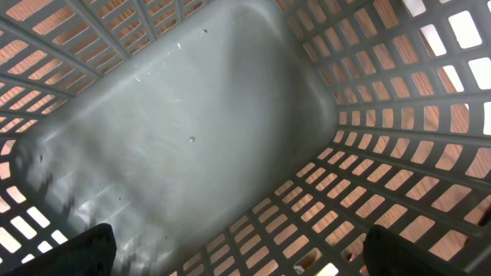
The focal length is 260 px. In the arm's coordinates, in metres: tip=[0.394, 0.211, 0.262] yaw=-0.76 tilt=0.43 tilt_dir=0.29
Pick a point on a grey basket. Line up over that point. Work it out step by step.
Grey basket: at (394, 70)
Going straight down, the gripper lands at: (194, 158)
Offset right in the picture ≈ 0.158 m
Offset up in the picture ≈ 0.088 m
Picture right, in the arm's axes = (cos(yaw), sin(yaw)) = (cos(-0.76), sin(-0.76)) = (0.725, -0.689)
Picture up, in the arm's axes = (-sin(yaw), cos(yaw)) = (0.689, 0.725)
Move = offset right × picture right + offset up × picture up = 0.158 × (0.725, -0.689) + 0.088 × (0.689, 0.725) = (0.175, -0.045) m
New position = tip + move = (0.394, 0.211) + (0.175, -0.045) = (0.569, 0.166) m
Distance to move = √(0.175² + (-0.045)²) = 0.181 m
Lined up already (within 0.02 m)? 0.181 ≥ 0.02, so no
